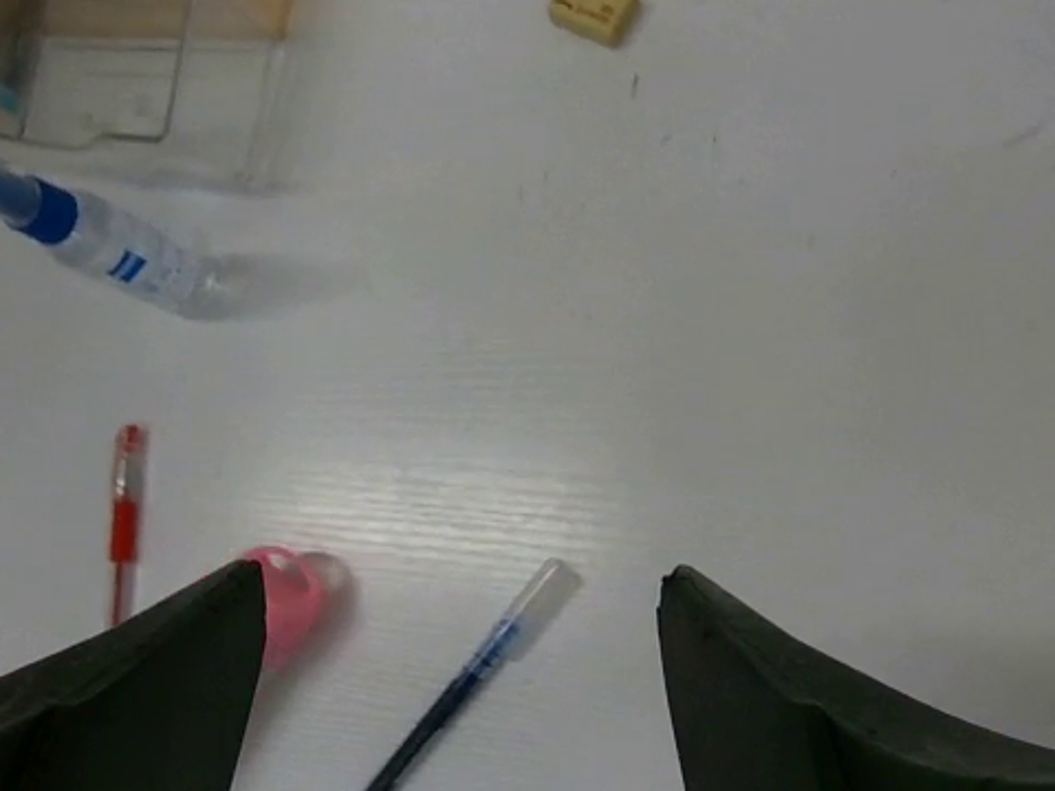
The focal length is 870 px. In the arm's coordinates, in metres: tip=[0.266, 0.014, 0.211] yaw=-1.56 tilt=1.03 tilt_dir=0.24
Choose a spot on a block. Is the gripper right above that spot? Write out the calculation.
Block: pixel (593, 5)
Going straight down, the gripper lands at: (666, 578)
Error right in the image ≈ -0.022 m
Error up in the image ≈ 0.235 m
Image right, in the arm's axes = (cos(yaw), sin(yaw)) = (cos(-1.56), sin(-1.56)) = (0.011, -1.000)
Image up, in the arm's axes = (-sin(yaw), cos(yaw)) = (1.000, 0.011)
Move = error right × image right + error up × image up = -0.022 × (0.011, -1.000) + 0.235 × (1.000, 0.011) = (0.235, 0.025) m
Target = tip + move = (0.266, 0.014) + (0.235, 0.025) = (0.501, 0.039) m
Length of the move = √(0.235² + 0.025²) = 0.236 m
Lined up (within 0.02 m)? 0.236 ≥ 0.02, so no
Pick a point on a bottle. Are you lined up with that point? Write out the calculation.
Bottle: pixel (89, 236)
Going straight down, the gripper lands at: (666, 578)
Error right in the image ≈ -0.206 m
Error up in the image ≈ 0.131 m
Image right, in the arm's axes = (cos(yaw), sin(yaw)) = (cos(-1.56), sin(-1.56)) = (0.011, -1.000)
Image up, in the arm's axes = (-sin(yaw), cos(yaw)) = (1.000, 0.011)
Move = error right × image right + error up × image up = -0.206 × (0.011, -1.000) + 0.131 × (1.000, 0.011) = (0.129, 0.207) m
Target = tip + move = (0.266, 0.014) + (0.129, 0.207) = (0.395, 0.221) m
Length of the move = √(0.129² + 0.207²) = 0.244 m
Lined up (within 0.02 m)? 0.244 ≥ 0.02, so no
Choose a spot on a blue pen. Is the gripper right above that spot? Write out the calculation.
Blue pen: pixel (534, 609)
Going straight down, the gripper lands at: (666, 578)
Error right in the image ≈ -0.052 m
Error up in the image ≈ -0.012 m
Image right, in the arm's axes = (cos(yaw), sin(yaw)) = (cos(-1.56), sin(-1.56)) = (0.011, -1.000)
Image up, in the arm's axes = (-sin(yaw), cos(yaw)) = (1.000, 0.011)
Move = error right × image right + error up × image up = -0.052 × (0.011, -1.000) + (-0.012) × (1.000, 0.011) = (-0.013, 0.052) m
Target = tip + move = (0.266, 0.014) + (-0.013, 0.052) = (0.253, 0.066) m
Length of the move = √((-0.013)² + 0.052²) = 0.054 m
Lined up (within 0.02 m)? 0.054 ≥ 0.02, so no
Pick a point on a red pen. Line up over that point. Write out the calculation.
Red pen: pixel (128, 468)
Going straight down, the gripper lands at: (666, 578)
Error right in the image ≈ -0.256 m
Error up in the image ≈ 0.052 m
Image right, in the arm's axes = (cos(yaw), sin(yaw)) = (cos(-1.56), sin(-1.56)) = (0.011, -1.000)
Image up, in the arm's axes = (-sin(yaw), cos(yaw)) = (1.000, 0.011)
Move = error right × image right + error up × image up = -0.256 × (0.011, -1.000) + 0.052 × (1.000, 0.011) = (0.049, 0.257) m
Target = tip + move = (0.266, 0.014) + (0.049, 0.257) = (0.315, 0.271) m
Length of the move = √(0.049² + 0.257²) = 0.262 m
Lined up to begin with (within 0.02 m)? 0.262 ≥ 0.02, so no
